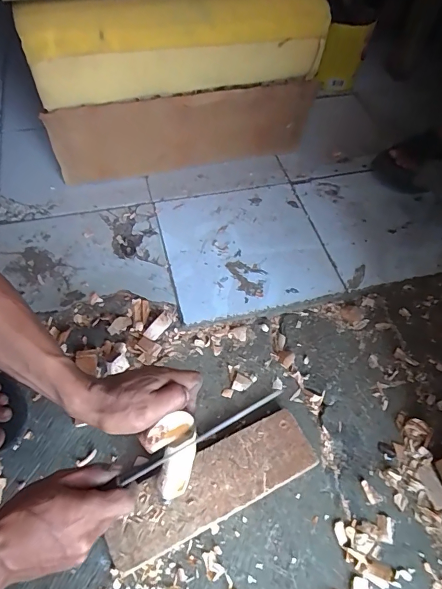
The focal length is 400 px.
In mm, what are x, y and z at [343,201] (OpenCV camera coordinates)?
(252, -192, 817)

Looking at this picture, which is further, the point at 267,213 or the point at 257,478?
the point at 267,213

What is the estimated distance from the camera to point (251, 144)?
83.1cm

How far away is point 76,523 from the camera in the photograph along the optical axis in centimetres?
35.4

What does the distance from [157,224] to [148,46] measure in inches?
11.41

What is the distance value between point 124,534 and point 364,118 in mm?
990

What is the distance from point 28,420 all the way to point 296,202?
24.18 inches

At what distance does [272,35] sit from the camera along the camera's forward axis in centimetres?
66.6

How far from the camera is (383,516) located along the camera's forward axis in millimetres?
507

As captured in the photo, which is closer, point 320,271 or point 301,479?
point 301,479

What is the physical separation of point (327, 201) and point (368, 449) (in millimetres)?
487

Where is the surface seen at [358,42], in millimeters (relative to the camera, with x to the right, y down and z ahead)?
(323, -595, 937)

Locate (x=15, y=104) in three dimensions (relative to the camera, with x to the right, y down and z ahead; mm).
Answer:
(-492, -456, 951)

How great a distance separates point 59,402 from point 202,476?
0.218 meters

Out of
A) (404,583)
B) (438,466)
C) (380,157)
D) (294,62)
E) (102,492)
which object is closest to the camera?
(102,492)

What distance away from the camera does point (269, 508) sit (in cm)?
51.2

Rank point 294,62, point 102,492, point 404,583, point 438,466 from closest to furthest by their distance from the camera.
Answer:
point 102,492 → point 404,583 → point 438,466 → point 294,62

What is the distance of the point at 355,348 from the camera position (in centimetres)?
65.4

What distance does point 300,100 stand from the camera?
0.772 meters

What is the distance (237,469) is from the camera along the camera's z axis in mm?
511

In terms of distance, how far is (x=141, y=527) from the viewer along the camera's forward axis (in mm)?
472

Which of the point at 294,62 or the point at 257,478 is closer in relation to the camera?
the point at 257,478

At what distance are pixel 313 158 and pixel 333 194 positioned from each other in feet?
0.380
